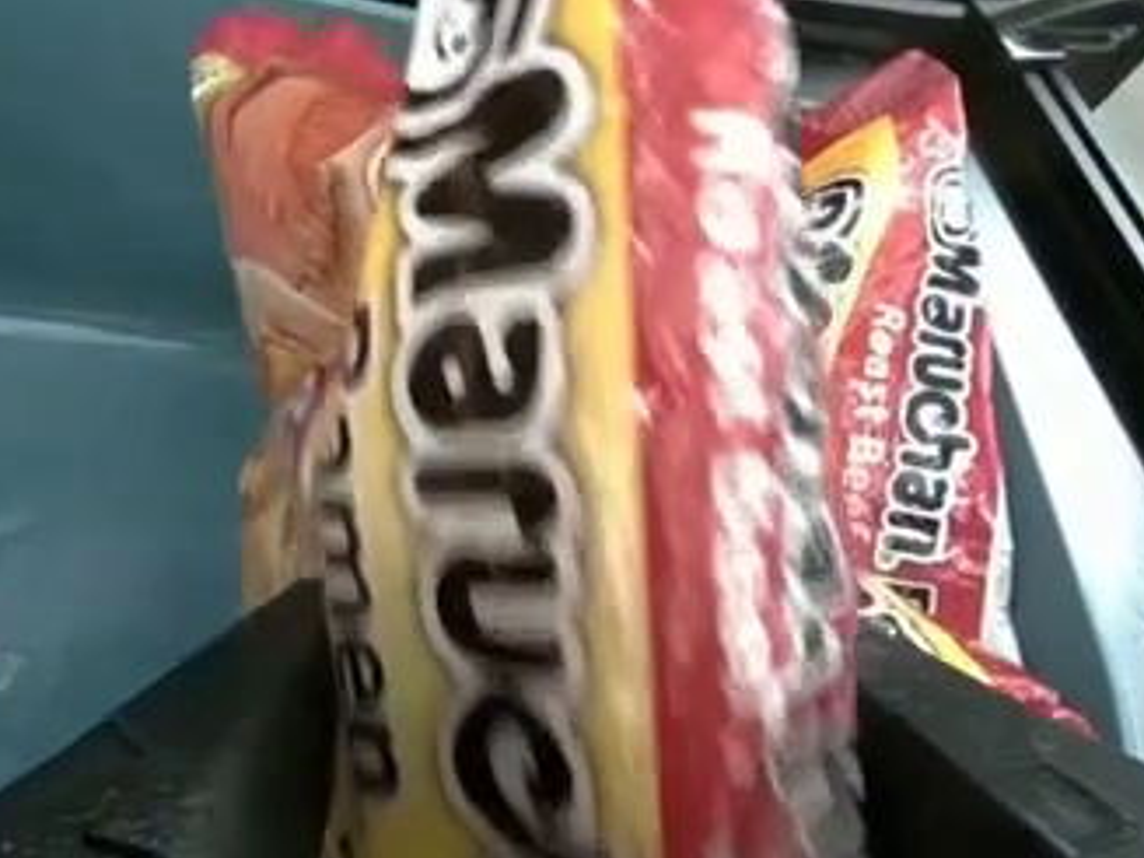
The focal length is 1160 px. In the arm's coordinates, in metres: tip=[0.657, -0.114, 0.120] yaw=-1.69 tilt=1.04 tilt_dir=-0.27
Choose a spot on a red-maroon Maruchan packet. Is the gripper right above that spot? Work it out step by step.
Red-maroon Maruchan packet: pixel (624, 243)
Spot straight below the gripper: (580, 644)
Error right in the picture ≈ -0.013 m, ignoring height (the point only appears right of the landing spot because of the viewpoint)
Error up in the picture ≈ 0.000 m
Picture right, in the arm's axes = (cos(yaw), sin(yaw)) = (cos(-1.69), sin(-1.69)) = (-0.119, -0.993)
Picture up, in the arm's axes = (-sin(yaw), cos(yaw)) = (0.993, -0.119)
Move = error right * picture right + error up * picture up = -0.013 * (-0.119, -0.993) + 0.000 * (0.993, -0.119) = (0.002, 0.013) m
Goal = tip + move = (0.657, -0.114) + (0.002, 0.013) = (0.659, -0.101) m
Length of the move = sqrt(0.002^2 + 0.013^2) = 0.013 m
Lined up (within 0.02 m)? 0.013 < 0.02, so yes
